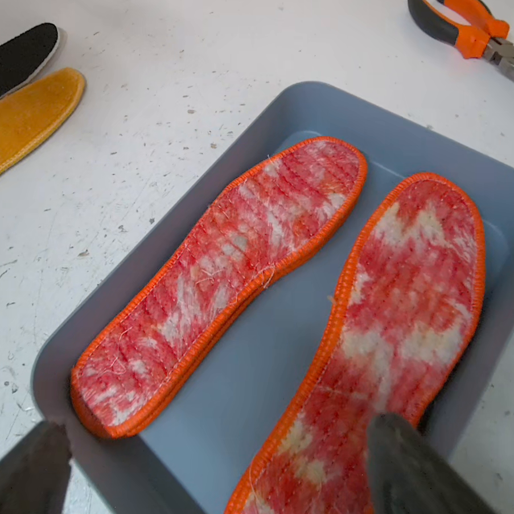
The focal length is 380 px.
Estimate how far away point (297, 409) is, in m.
0.199
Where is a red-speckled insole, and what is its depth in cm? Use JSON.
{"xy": [284, 206], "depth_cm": 25.8}
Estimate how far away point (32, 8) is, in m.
0.467
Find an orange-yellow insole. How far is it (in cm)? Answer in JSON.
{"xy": [22, 119], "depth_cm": 35.9}
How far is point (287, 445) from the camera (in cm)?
19.1
